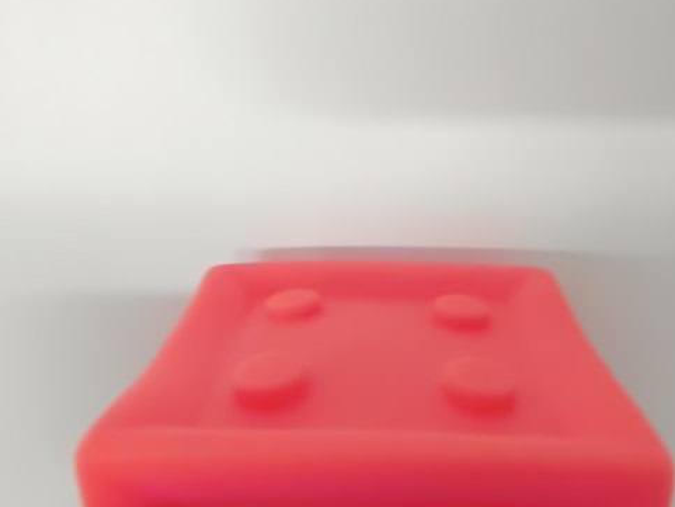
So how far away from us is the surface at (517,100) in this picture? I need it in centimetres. Approx. 11.0 centimeters
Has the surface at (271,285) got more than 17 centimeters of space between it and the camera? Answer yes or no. No
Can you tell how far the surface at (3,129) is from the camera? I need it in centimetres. Approx. 11.8 centimeters
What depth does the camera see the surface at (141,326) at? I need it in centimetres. Approx. 12.5 centimeters
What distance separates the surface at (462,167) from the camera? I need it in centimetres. Approx. 11.4 centimeters
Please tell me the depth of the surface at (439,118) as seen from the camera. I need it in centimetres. Approx. 11.2 centimeters
